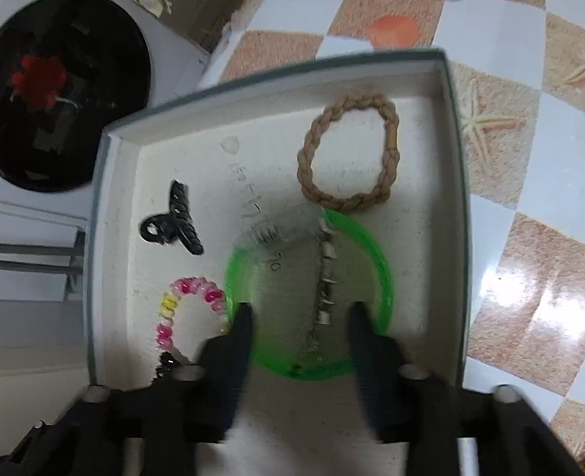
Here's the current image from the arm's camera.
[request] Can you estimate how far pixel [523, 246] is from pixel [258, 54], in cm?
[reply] Approximately 18.6 centimeters.
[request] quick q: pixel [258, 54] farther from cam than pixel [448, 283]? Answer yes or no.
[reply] Yes.
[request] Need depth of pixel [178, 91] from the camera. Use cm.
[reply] Approximately 83.4 centimeters.
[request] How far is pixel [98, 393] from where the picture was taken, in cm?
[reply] Approximately 7.0 centimeters.
